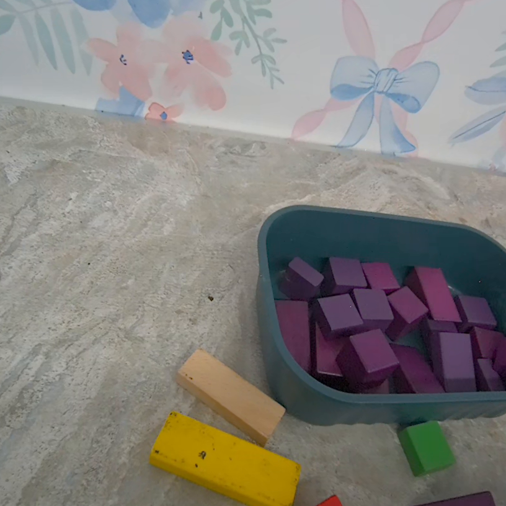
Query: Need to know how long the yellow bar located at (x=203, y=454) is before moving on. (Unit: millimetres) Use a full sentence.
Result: The actual length of the yellow bar located at (x=203, y=454) is close to 89 mm.
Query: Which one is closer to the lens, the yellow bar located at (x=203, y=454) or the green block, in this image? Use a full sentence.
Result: Of the two, the yellow bar located at (x=203, y=454) and the green block, the one nearest the camera is the yellow bar.
